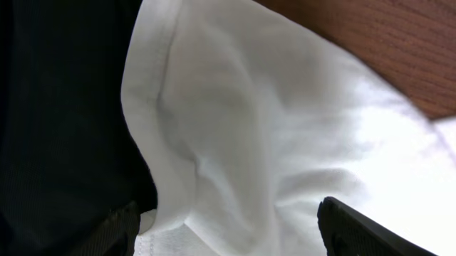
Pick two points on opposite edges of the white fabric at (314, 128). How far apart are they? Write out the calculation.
Real size ≈ 20.2 cm
Endpoints: (129, 128), (432, 128)
Size in pixels = 432 − 129 = 303 px
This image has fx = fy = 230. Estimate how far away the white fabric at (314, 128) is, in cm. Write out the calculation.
Distance from the camera = focal length × real size ÷ size in pixels = 230 × 20.2 ÷ 303 = 15.3 cm
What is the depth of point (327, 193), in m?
0.157
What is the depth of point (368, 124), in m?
0.153
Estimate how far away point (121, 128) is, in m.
0.136
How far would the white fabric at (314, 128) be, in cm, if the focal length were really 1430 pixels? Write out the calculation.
Distance from the camera = focal length × real size ÷ size in pixels = 1430 × 20.2 ÷ 303 = 95.3 cm
